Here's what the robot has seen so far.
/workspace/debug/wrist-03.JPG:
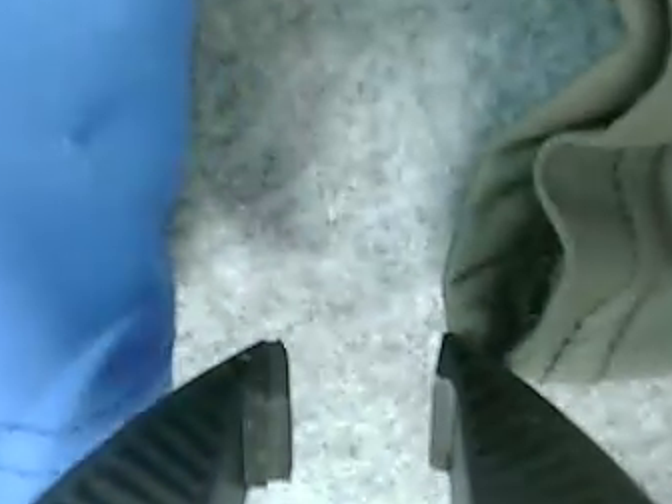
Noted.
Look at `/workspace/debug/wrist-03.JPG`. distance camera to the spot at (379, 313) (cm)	14.4
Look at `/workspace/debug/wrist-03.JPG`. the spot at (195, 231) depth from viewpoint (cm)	13.0
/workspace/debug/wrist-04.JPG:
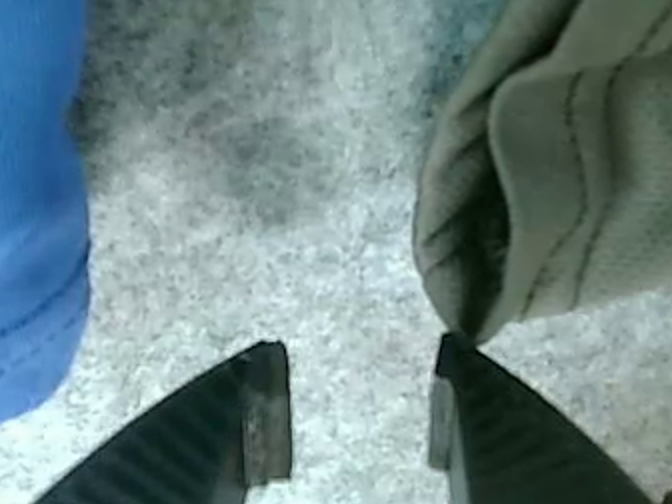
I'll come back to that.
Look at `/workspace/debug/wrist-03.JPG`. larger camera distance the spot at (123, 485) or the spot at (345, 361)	spot at (345, 361)
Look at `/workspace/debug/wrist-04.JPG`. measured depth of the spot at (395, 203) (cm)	13.6
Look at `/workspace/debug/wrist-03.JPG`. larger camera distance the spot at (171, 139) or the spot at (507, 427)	spot at (507, 427)
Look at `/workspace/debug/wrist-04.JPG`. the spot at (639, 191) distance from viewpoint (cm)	12.8
